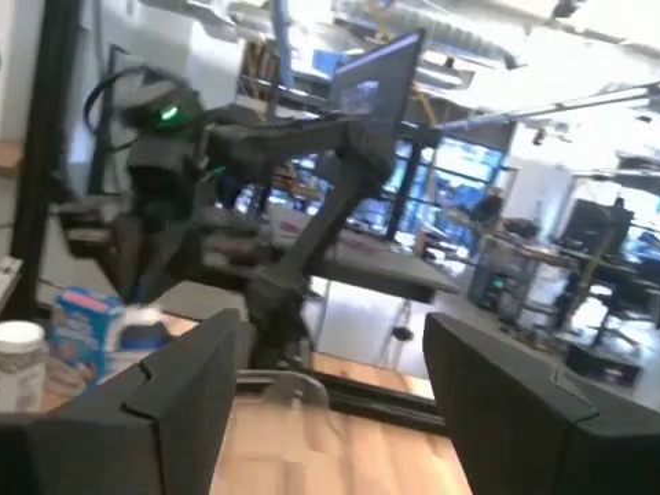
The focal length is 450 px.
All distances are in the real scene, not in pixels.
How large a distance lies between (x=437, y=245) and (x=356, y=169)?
4.370 metres

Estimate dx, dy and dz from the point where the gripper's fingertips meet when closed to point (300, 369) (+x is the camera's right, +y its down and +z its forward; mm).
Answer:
(-49, 167, 573)

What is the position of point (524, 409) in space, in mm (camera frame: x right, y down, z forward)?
(30, 25, 71)

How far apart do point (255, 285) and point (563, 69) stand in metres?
4.443

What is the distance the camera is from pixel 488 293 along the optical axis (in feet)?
15.479

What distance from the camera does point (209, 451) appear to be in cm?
8.2

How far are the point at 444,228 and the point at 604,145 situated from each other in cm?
172.0

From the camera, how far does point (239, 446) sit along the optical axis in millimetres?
520

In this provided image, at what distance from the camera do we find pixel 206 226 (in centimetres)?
40.1

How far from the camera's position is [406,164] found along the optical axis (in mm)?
1367

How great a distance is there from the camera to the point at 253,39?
4.365 m

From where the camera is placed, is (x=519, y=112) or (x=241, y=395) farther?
(x=519, y=112)

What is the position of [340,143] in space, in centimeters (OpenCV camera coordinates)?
(1.3, -13.9, 60.2)

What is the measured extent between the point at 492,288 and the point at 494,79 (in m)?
2.081

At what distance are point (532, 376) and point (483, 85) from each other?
5003 millimetres

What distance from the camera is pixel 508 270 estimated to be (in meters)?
4.655

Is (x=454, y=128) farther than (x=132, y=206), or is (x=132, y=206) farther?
(x=454, y=128)

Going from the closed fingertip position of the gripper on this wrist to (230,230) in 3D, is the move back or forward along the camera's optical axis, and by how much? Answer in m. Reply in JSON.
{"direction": "forward", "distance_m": 0.303}

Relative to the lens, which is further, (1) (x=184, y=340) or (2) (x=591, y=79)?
(2) (x=591, y=79)

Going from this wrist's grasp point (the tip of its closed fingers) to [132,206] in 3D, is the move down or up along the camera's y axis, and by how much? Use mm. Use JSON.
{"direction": "up", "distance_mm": 56}

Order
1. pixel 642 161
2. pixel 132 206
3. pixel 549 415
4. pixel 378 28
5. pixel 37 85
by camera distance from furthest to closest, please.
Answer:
pixel 642 161 > pixel 378 28 > pixel 37 85 > pixel 132 206 > pixel 549 415

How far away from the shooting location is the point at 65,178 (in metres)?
0.577

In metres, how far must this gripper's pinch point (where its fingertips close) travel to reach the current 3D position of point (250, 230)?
0.323

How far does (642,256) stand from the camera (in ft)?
13.937

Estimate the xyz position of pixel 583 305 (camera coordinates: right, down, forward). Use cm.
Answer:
(235.7, 54.5, 430.5)

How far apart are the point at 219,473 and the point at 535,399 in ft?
1.578

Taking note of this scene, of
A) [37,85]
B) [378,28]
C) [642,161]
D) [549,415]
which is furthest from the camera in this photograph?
[642,161]
